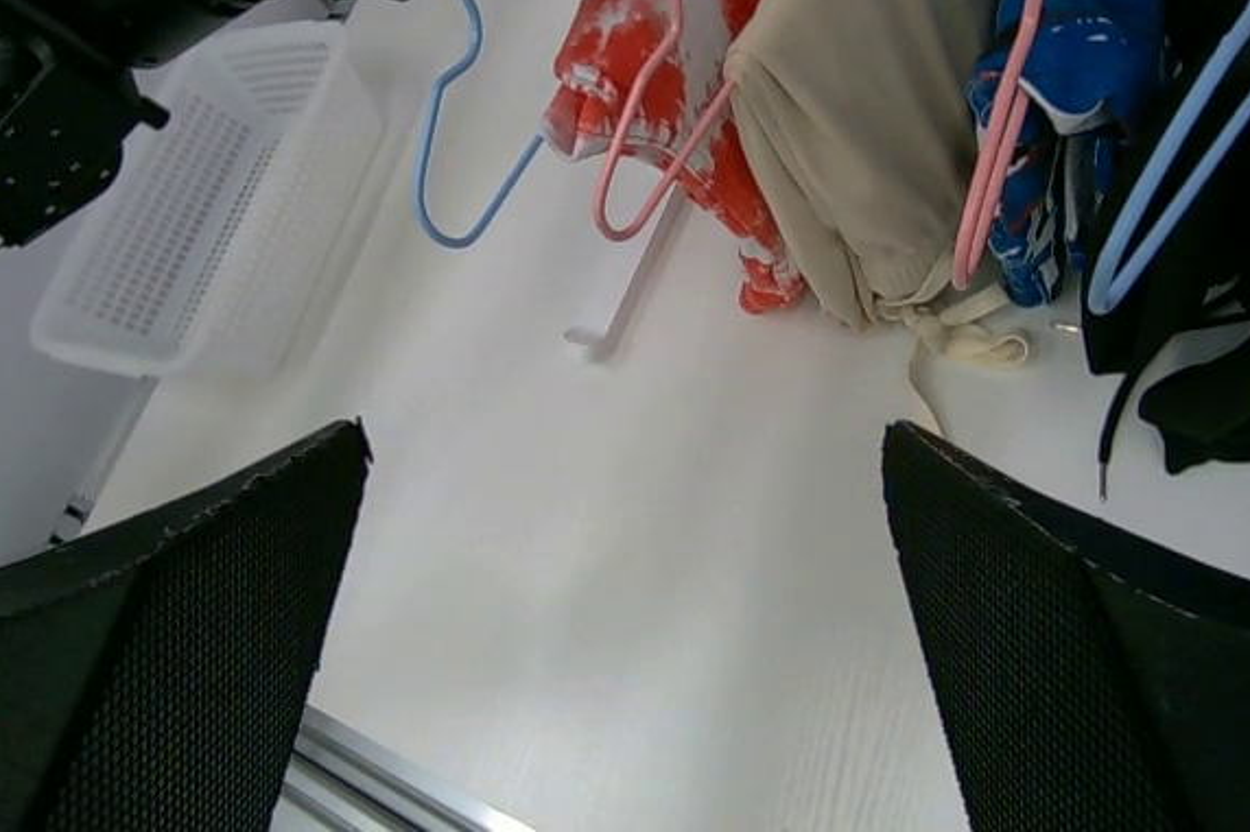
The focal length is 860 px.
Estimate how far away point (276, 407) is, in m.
0.745
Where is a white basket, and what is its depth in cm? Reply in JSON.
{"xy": [191, 269], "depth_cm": 88.3}
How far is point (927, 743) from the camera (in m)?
0.435
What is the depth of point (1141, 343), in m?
0.335
